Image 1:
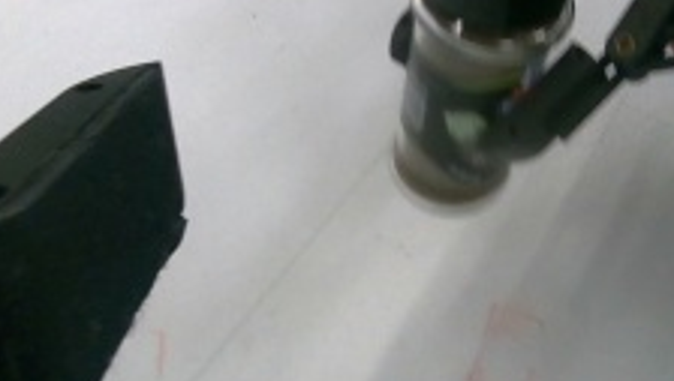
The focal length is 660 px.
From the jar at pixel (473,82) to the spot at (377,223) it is six inches.
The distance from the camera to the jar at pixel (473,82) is six inches.
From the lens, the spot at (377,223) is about twelve inches away.
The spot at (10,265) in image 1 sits three inches from the camera.
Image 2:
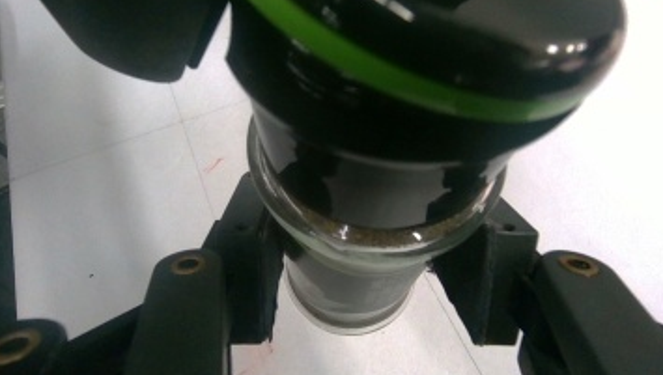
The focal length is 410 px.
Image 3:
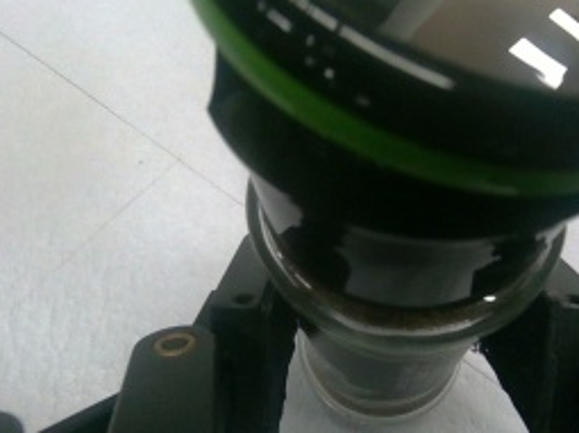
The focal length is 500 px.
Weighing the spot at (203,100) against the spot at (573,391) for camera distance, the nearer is the spot at (573,391).
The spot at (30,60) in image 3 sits eight inches from the camera.
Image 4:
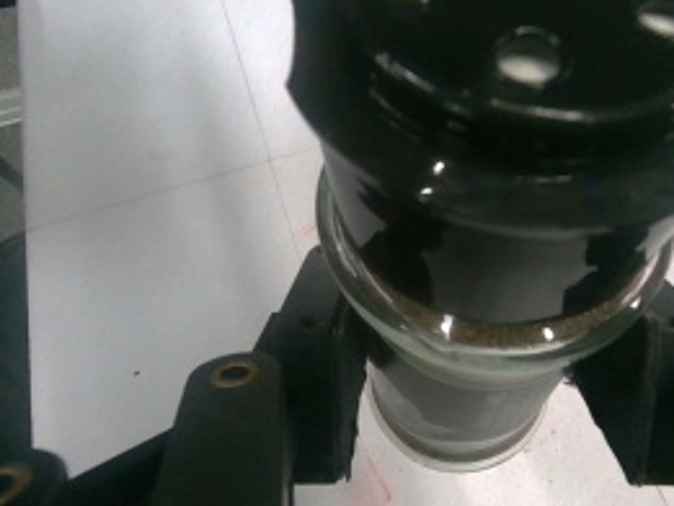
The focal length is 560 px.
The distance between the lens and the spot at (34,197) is eleven inches.
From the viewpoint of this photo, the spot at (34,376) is nine inches away.
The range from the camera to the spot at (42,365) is nine inches.
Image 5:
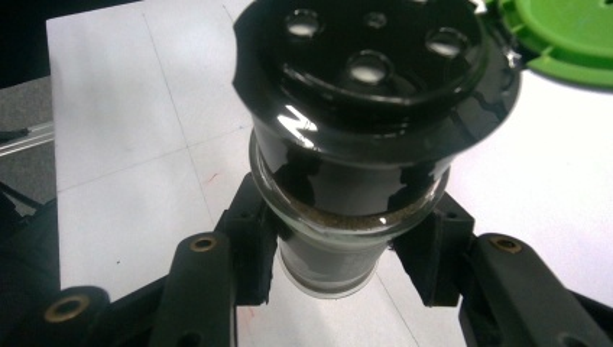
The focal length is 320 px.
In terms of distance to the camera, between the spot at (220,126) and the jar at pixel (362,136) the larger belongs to the spot at (220,126).
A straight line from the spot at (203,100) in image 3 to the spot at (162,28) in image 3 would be two inches long.
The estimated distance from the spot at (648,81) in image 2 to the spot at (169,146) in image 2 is thirteen inches.
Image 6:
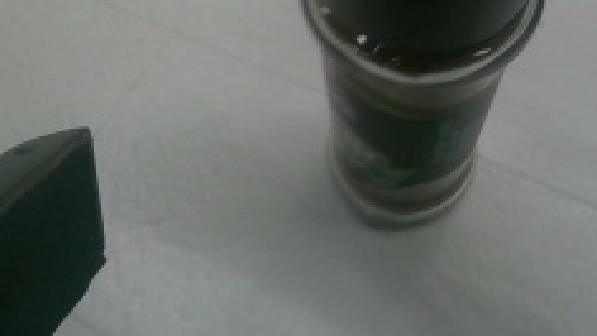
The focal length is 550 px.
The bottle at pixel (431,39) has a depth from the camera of three inches.
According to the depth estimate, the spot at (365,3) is three inches from the camera.
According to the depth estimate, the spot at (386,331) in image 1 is eleven inches from the camera.
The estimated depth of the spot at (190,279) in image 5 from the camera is two inches.
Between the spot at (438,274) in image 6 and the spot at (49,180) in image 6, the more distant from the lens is the spot at (438,274) in image 6.
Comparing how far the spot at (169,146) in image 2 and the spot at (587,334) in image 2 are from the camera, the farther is the spot at (169,146) in image 2.
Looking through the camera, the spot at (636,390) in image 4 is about three inches away.
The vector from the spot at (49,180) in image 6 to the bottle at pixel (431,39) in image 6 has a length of two inches.
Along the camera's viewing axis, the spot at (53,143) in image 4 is eleven inches out.
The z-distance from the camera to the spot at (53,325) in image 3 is six inches.
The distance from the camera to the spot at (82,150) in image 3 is seven inches.
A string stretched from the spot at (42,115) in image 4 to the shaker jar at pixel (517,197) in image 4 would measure twelve inches.
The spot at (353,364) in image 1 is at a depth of eleven inches.
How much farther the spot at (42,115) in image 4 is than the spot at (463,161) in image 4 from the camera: ten inches.
